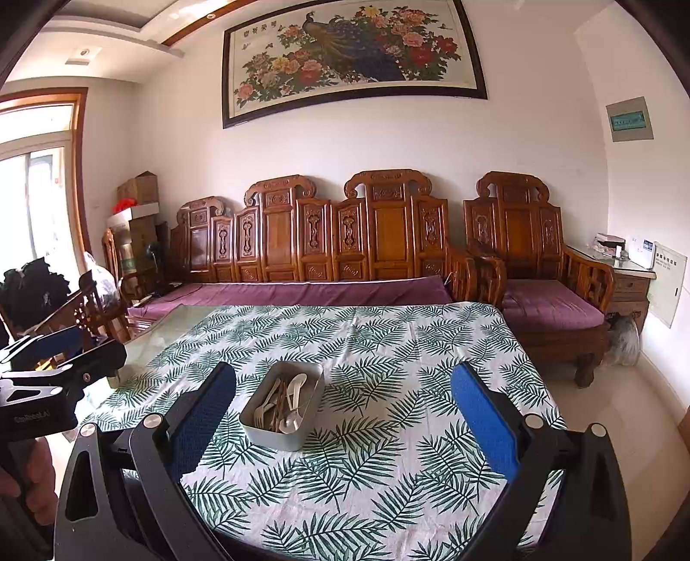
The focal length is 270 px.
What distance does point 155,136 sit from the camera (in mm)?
1713

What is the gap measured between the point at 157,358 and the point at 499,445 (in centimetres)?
91.6

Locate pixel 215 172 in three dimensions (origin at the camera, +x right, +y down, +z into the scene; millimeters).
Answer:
(-962, -817, 1713)

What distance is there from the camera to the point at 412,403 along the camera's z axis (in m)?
0.489

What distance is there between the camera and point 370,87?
133.1cm

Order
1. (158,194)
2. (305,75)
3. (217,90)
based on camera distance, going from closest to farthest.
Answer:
(305,75), (217,90), (158,194)

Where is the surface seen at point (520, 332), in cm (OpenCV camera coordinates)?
(71.1, 20.3, 89.2)

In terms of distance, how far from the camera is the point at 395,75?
1.270 meters

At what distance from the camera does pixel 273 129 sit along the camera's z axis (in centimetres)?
154.8

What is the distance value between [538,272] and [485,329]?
1.002 m

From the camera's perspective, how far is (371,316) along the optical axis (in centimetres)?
88.3

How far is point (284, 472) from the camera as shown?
0.349 m

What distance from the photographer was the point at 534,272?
4.375ft

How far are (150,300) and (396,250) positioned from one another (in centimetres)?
168.9

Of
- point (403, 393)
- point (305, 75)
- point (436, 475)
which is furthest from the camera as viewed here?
point (305, 75)

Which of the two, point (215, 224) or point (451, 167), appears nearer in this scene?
point (451, 167)

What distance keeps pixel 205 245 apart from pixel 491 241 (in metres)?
1.965

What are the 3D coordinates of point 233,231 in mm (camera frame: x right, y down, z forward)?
(-781, -354, 1745)

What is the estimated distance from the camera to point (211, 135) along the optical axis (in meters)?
1.632

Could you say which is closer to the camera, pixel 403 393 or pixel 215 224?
pixel 403 393

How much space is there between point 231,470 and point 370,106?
1791 mm

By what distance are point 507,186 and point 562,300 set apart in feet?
2.452

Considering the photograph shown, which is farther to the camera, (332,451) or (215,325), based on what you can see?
(215,325)
